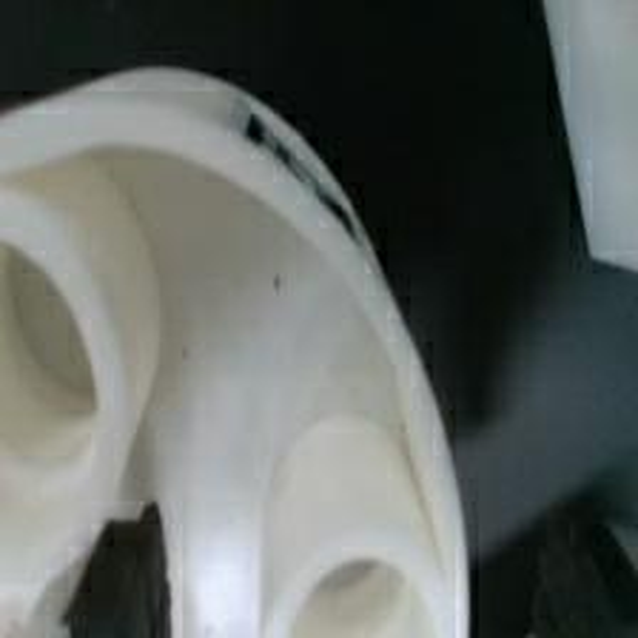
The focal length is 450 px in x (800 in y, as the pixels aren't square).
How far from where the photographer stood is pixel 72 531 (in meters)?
0.070

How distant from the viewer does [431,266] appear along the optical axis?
9.2 centimetres

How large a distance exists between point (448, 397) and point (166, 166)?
6.3 cm

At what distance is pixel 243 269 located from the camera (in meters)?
0.080

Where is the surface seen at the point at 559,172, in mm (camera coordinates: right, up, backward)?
(47, 16, -91)

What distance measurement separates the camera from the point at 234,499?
0.295 feet

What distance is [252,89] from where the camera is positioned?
0.083m

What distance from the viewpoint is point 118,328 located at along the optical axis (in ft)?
0.210

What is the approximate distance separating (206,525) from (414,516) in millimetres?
42

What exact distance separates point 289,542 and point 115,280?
35mm

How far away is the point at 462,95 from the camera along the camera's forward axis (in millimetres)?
86

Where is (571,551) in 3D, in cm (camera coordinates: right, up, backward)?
(4.1, -2.2, -7.5)

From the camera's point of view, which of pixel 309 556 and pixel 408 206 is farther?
pixel 408 206

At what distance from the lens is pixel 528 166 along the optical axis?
9.0 centimetres

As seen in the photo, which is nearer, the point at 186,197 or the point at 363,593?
the point at 186,197

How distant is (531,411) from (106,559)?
87 mm

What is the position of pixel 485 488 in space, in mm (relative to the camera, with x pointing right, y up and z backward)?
(37, -23, -104)

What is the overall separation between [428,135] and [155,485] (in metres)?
0.066

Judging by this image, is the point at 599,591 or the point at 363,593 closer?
the point at 599,591

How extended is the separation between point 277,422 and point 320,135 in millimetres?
32

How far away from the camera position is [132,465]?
8.7 centimetres
